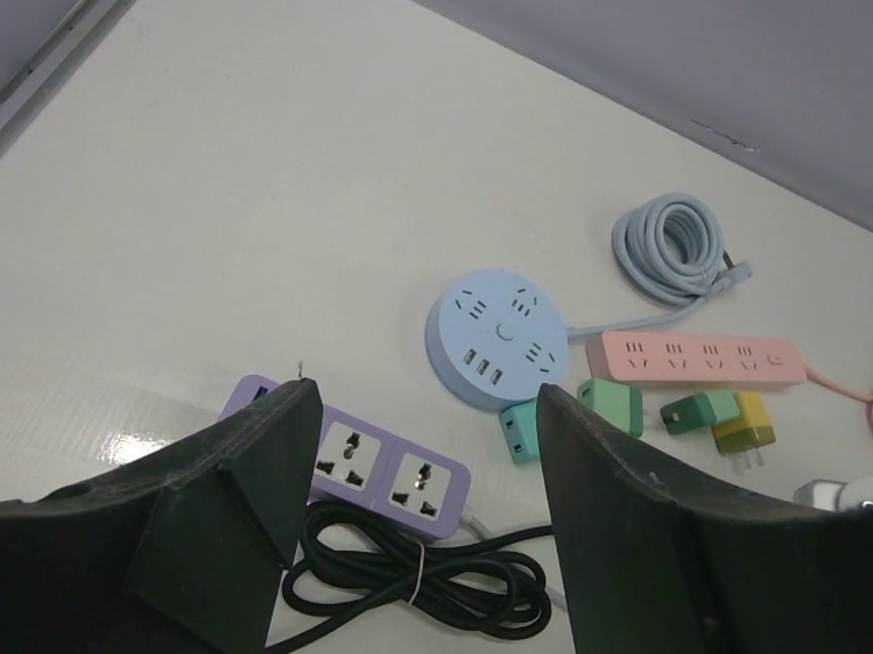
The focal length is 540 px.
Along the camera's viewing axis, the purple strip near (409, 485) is 330 millimetres out.
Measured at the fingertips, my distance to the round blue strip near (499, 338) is 253 millimetres.
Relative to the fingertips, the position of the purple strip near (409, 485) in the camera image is lower.
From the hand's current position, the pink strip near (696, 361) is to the right.
